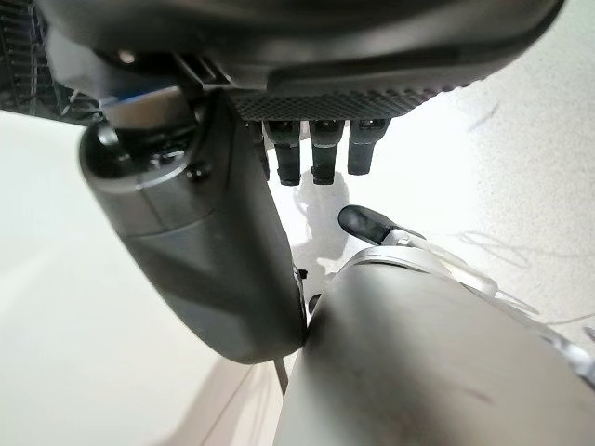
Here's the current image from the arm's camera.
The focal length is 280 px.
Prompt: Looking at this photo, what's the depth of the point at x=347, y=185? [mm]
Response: Approx. 735mm

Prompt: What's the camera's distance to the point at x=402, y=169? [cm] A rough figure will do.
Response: Approx. 69cm

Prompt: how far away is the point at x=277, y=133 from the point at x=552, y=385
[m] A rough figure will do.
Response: Approx. 0.13m

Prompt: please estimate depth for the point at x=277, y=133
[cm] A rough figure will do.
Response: Approx. 14cm

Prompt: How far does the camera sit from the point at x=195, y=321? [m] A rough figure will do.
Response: Approx. 0.08m

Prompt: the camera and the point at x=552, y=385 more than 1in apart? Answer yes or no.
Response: Yes

